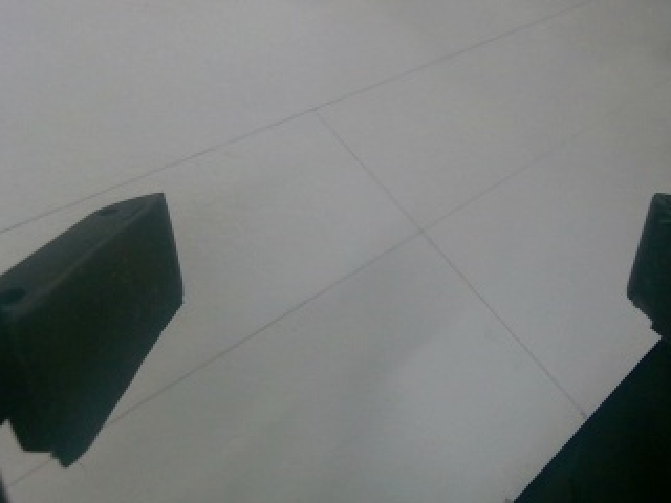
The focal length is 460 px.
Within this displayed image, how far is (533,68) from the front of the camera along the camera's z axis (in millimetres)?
292

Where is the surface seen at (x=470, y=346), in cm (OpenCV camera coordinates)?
(5.8, 4.1, 18.9)

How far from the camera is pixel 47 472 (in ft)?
0.50

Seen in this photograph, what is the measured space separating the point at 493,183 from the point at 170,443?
19.1 cm

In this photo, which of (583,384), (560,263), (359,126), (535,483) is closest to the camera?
(535,483)

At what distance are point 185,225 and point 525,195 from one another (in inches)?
6.72

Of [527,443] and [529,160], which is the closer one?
[527,443]

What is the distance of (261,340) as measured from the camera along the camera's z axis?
0.18 metres

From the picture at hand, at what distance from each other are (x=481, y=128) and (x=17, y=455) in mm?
253

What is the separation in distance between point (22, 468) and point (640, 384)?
0.24 metres

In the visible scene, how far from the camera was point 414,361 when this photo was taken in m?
0.18

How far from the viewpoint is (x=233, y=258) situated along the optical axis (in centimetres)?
19.8

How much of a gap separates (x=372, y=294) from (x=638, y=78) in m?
0.27

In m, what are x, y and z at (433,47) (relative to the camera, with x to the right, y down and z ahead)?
(0.064, -0.133, 0.289)

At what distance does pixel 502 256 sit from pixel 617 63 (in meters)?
0.21

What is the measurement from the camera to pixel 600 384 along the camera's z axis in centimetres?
18.6

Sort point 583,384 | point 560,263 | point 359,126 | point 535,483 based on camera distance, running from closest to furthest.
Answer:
point 535,483 < point 583,384 < point 560,263 < point 359,126

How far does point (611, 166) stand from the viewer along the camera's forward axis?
0.26 meters

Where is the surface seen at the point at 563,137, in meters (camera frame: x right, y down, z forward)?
(0.137, -0.069, 0.262)

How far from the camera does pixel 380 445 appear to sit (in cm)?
16.5

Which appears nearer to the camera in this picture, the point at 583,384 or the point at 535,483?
the point at 535,483

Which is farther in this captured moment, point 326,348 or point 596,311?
point 596,311

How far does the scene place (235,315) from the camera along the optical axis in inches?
7.29
